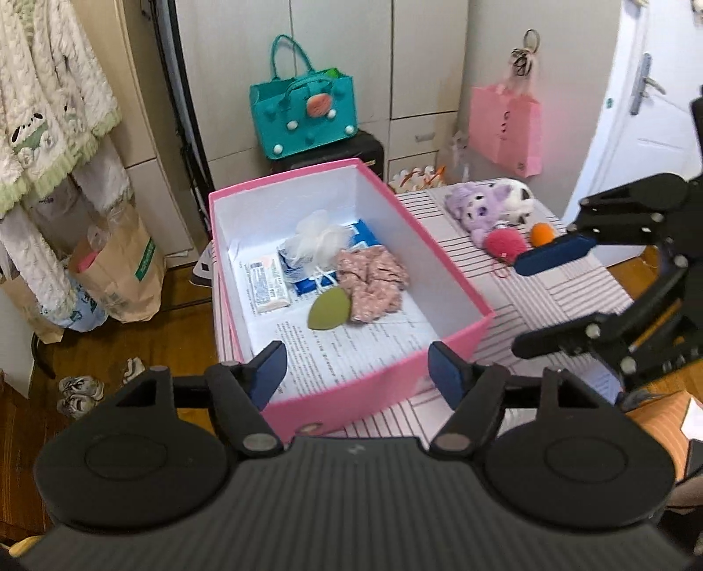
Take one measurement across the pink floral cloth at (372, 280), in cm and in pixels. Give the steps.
True size ≈ 7.7 cm
Endpoints: (344, 290), (405, 269)
Size in the image = √((405 - 344)² + (290 - 269)²) = 65 px
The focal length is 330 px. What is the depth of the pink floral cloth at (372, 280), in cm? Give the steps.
Distance = focal length · true size / size in the image = 330 · 7.7 / 65 = 39.1 cm
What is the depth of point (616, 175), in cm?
83.4
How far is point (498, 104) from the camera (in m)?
0.952
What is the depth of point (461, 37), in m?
1.003
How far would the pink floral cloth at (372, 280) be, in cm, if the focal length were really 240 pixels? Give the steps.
Distance = focal length · true size / size in the image = 240 · 7.7 / 65 = 28.4 cm
